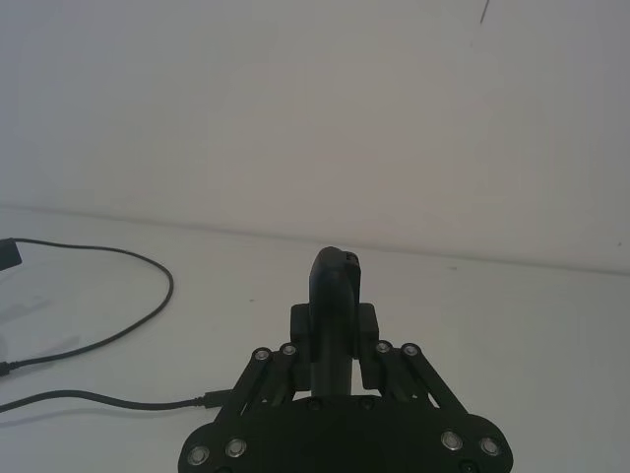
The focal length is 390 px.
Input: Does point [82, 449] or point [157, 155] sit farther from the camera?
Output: Point [157, 155]
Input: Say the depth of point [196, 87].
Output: 513 millimeters
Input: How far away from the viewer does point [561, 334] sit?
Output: 408 millimeters
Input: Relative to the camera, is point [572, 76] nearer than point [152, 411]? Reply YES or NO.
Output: NO
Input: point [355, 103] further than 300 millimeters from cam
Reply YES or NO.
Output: YES
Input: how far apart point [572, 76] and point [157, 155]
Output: 545 millimeters
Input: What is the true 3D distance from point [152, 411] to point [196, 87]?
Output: 396 millimeters
